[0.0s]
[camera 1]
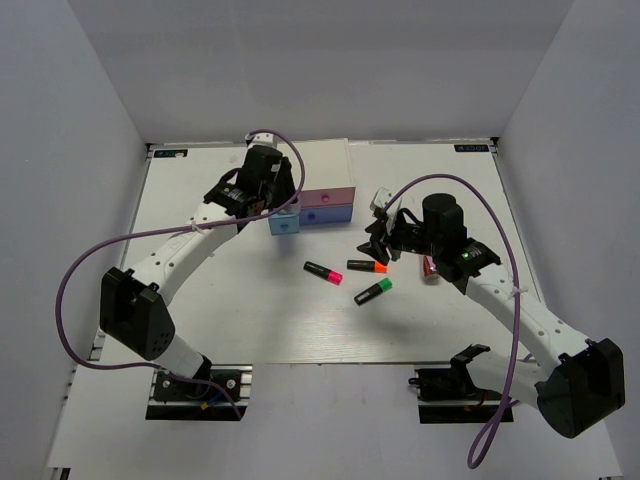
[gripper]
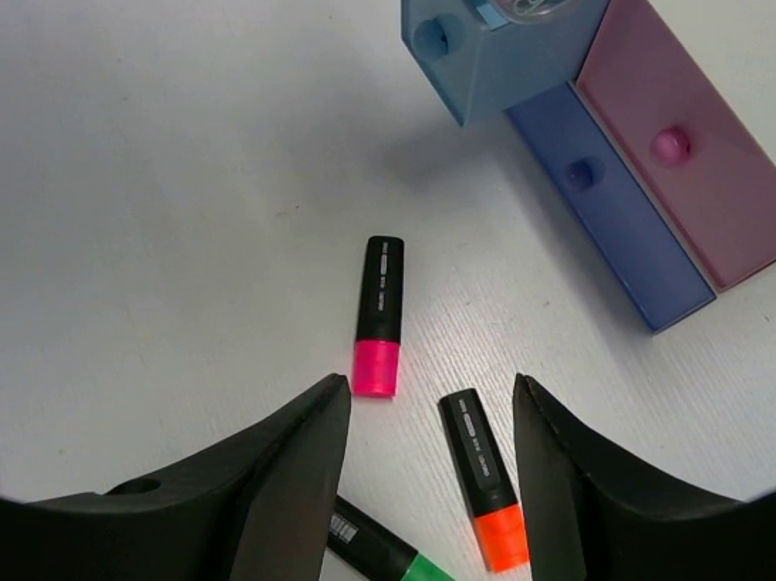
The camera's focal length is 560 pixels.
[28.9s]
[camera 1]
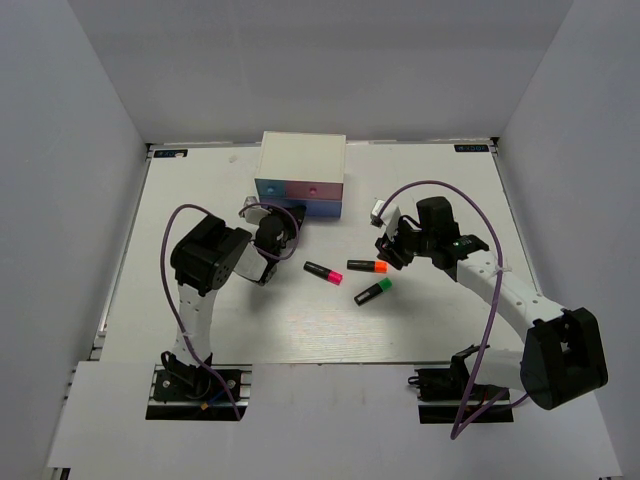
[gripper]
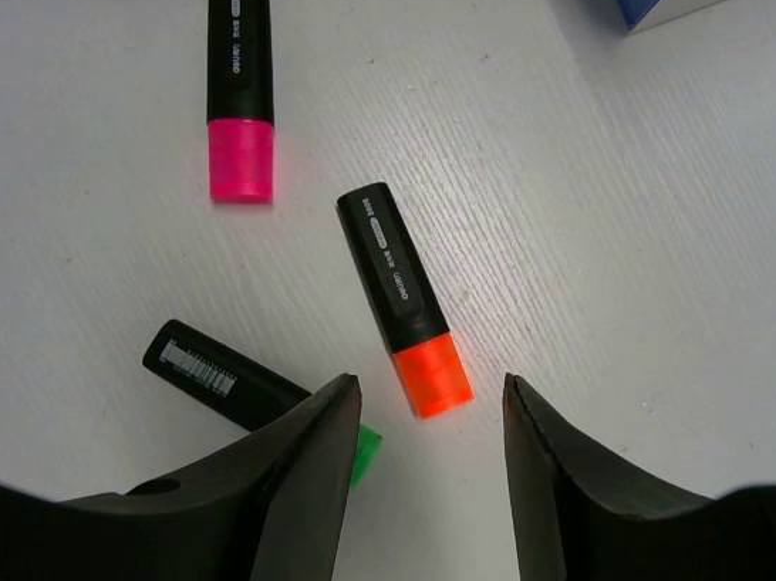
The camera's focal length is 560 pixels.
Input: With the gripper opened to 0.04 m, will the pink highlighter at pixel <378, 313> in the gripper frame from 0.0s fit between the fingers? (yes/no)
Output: yes
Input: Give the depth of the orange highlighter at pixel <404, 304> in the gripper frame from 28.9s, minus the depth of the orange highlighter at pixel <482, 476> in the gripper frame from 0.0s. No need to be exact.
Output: -0.08 m
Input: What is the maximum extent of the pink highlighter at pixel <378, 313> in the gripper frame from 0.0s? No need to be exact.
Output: 0.11 m
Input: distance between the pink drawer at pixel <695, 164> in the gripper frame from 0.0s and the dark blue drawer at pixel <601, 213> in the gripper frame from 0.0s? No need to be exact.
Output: 0.10 m
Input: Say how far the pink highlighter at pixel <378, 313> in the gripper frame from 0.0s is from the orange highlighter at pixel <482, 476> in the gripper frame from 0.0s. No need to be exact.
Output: 0.12 m
